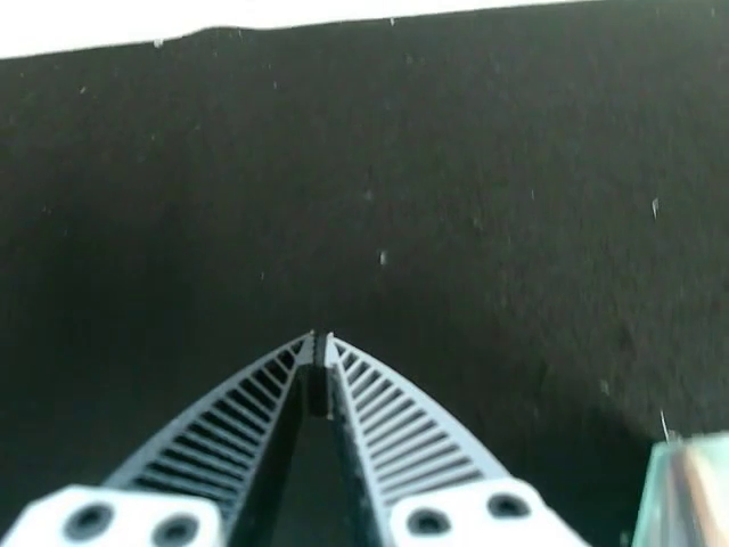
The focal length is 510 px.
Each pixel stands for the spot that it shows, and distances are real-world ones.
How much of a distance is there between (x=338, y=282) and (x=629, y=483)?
7.18 inches

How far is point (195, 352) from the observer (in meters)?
0.300

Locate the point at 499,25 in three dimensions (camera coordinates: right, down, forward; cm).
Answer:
(9.8, -17.7, 37.3)

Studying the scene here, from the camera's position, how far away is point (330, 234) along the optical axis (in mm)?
325

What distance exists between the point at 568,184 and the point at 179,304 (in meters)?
0.250

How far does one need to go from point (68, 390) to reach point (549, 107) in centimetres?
34.5

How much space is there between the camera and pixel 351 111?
36.0 centimetres

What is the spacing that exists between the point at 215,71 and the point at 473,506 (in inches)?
14.98

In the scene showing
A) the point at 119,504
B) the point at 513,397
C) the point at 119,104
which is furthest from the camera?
the point at 119,104

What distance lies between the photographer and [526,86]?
351mm

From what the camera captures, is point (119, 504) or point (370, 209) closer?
point (119, 504)

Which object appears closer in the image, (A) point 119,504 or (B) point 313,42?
(A) point 119,504

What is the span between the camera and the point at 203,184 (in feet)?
1.149

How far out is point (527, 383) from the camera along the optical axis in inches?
10.59

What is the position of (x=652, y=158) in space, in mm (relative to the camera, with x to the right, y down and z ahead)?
(178, -69, 320)

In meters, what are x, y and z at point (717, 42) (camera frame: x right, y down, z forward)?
(0.239, -0.155, 0.346)

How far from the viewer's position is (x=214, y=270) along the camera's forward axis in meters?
0.324

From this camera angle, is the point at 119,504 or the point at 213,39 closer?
the point at 119,504

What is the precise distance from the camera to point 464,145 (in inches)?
13.34

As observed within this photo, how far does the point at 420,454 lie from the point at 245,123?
321 millimetres

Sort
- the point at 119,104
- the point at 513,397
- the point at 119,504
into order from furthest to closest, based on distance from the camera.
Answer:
the point at 119,104 → the point at 513,397 → the point at 119,504

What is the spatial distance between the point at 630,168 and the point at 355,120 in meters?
0.179

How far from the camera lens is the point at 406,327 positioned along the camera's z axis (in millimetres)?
294
